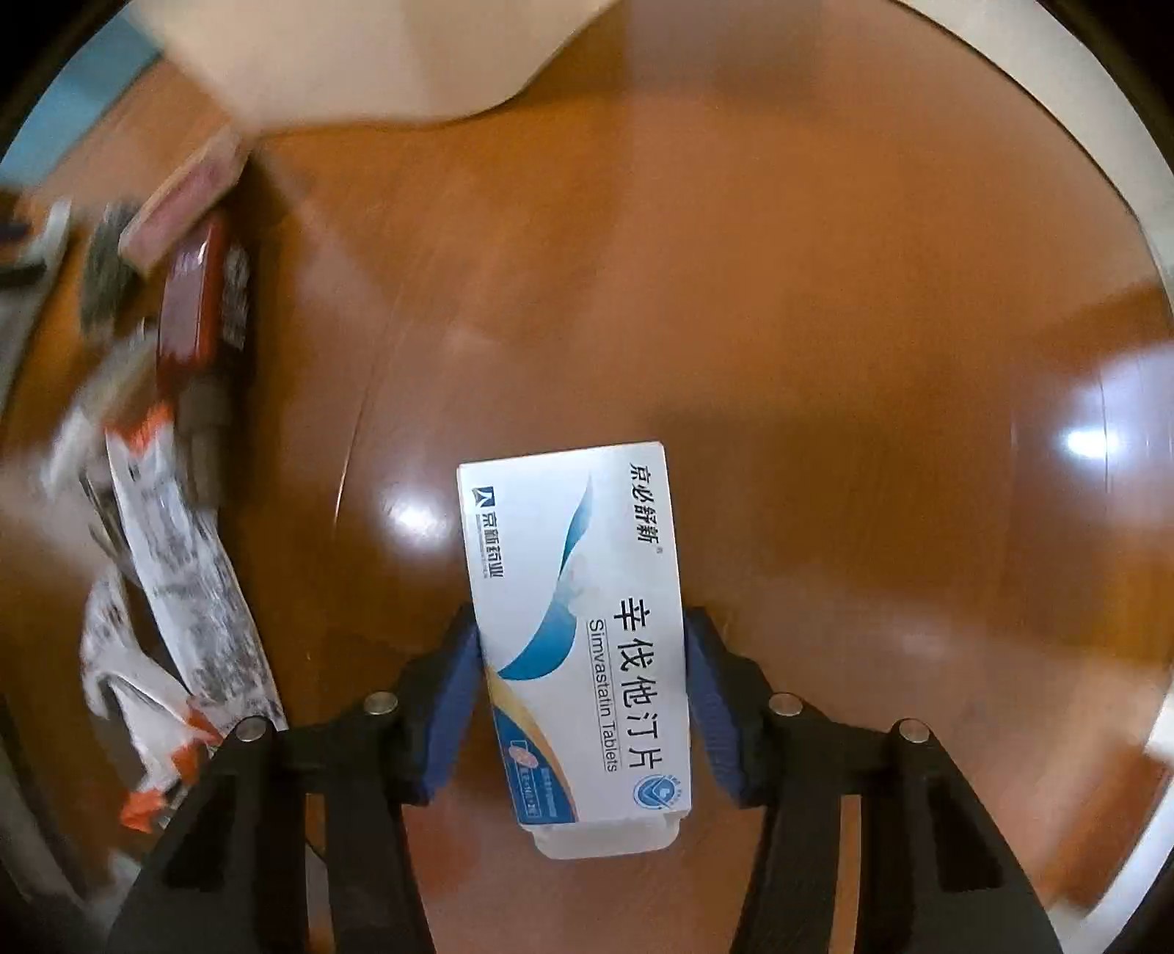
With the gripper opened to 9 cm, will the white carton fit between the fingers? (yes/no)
yes
